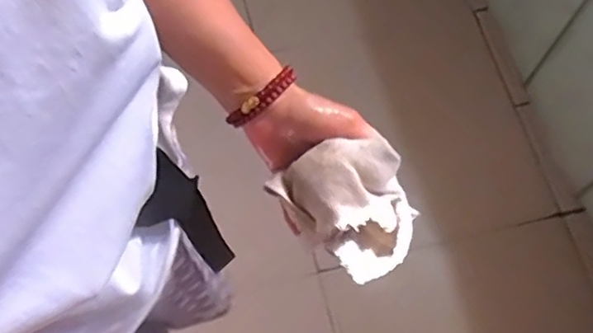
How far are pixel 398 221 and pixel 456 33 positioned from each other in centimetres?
131.3

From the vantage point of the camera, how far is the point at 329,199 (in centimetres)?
50.2

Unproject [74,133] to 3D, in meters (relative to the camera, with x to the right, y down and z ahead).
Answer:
(-0.108, -0.016, 0.303)

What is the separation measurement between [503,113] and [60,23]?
1511 millimetres

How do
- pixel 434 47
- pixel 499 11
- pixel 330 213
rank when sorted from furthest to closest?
pixel 434 47, pixel 499 11, pixel 330 213

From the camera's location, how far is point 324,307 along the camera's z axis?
141.4 cm

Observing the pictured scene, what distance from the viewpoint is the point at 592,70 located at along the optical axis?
1324 millimetres

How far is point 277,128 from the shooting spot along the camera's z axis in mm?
521

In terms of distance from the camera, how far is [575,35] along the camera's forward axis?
53.14 inches

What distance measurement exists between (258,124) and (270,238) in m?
0.943

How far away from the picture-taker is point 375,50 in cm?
182.7

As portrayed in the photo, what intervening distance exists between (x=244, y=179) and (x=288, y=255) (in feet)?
0.672

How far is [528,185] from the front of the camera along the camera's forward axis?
157.8 cm

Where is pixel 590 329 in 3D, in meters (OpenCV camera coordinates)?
(0.661, 0.366, 1.401)

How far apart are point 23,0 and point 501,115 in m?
1.531

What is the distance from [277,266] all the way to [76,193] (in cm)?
110.2

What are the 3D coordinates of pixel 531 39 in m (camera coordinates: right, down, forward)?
(0.566, -0.305, 1.504)

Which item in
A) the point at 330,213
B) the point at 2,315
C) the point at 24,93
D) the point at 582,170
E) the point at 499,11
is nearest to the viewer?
the point at 24,93

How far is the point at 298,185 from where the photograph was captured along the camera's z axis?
520 mm

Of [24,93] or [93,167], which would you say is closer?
[24,93]

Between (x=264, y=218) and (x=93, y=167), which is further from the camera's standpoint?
(x=264, y=218)

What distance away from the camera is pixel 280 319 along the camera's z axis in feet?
4.608

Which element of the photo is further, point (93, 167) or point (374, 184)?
point (374, 184)
